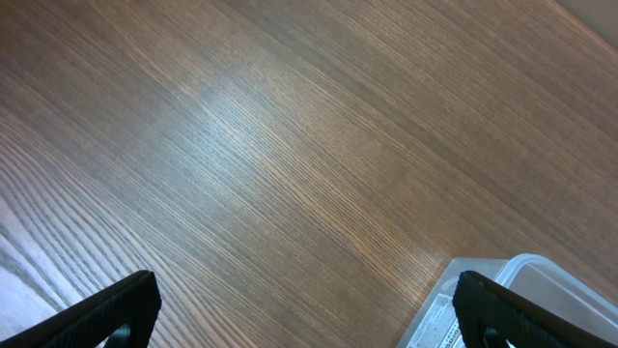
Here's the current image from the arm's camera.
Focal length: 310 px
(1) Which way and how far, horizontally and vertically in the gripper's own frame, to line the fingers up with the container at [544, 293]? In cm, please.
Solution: 23.6 to the right and 17.2 down
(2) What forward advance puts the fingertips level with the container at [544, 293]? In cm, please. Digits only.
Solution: 15.8
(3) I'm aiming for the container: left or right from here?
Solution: right
